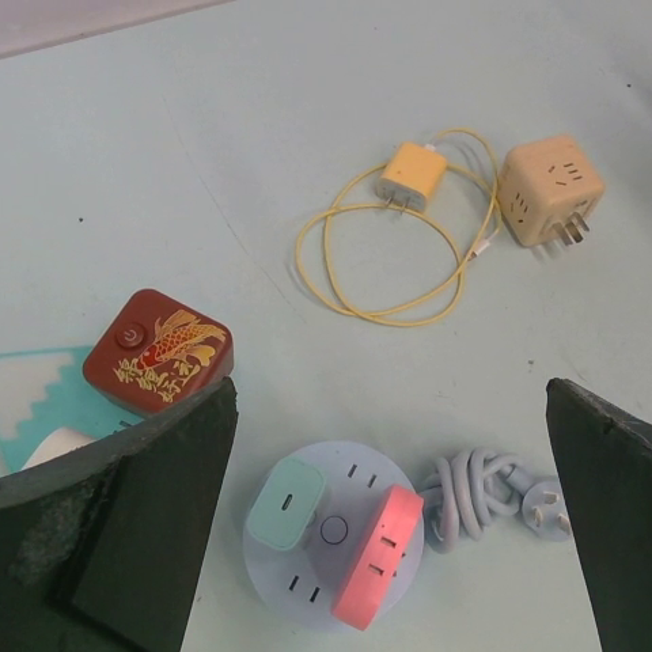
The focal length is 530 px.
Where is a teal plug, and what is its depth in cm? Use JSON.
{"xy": [280, 515], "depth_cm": 25.5}
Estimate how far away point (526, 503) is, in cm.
32.5
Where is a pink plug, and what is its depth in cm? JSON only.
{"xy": [383, 544], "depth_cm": 23.8}
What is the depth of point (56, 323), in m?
0.36
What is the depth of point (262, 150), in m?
0.44
